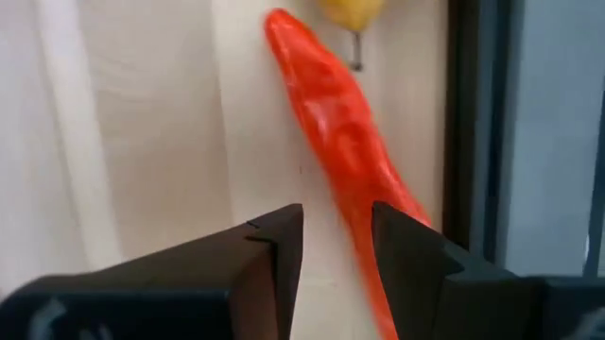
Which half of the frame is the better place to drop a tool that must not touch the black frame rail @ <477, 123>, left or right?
left
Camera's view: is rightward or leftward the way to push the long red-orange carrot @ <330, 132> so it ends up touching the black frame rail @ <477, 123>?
rightward
